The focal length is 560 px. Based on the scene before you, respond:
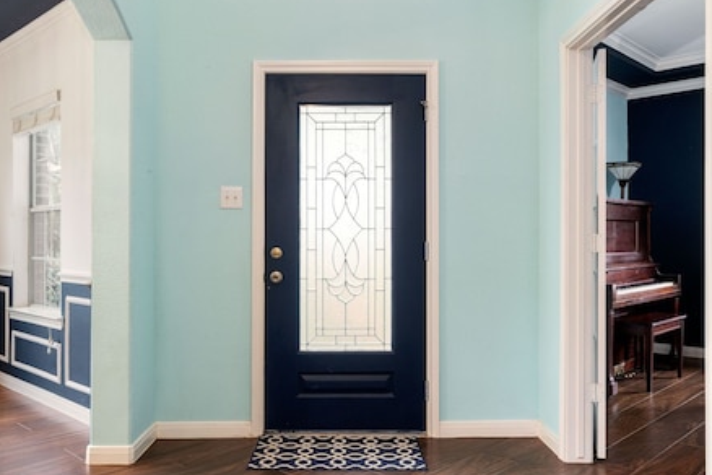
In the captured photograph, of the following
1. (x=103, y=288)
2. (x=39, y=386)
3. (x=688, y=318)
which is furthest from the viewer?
(x=688, y=318)

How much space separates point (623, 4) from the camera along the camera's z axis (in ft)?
7.48

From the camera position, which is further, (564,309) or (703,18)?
(703,18)

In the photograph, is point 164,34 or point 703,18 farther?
point 703,18

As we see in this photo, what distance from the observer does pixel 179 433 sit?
3044 millimetres

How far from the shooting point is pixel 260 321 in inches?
121

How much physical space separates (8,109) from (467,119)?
11.6 ft

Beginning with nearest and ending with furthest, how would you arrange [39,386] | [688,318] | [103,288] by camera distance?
[103,288] → [39,386] → [688,318]

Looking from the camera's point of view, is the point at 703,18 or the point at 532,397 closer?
the point at 532,397

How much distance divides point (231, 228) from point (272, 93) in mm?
788

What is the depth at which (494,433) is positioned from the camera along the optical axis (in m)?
3.12

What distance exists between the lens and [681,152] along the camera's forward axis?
5.53 m

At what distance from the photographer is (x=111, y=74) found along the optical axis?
2715 millimetres

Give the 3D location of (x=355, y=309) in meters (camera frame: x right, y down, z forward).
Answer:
(-0.01, 0.41, 3.14)

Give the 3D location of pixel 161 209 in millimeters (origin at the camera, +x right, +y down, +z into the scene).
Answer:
(-1084, -158, 3071)

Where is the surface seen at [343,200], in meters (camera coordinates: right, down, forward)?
(-0.07, -0.20, 3.15)

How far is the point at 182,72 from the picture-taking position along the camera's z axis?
3095mm

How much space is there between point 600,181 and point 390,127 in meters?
1.12

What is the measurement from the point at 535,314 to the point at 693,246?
10.5 feet

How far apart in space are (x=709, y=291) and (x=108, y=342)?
8.21ft

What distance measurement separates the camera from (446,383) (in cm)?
313

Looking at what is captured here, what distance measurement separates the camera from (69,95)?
11.8 ft

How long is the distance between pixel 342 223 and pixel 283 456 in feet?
4.16
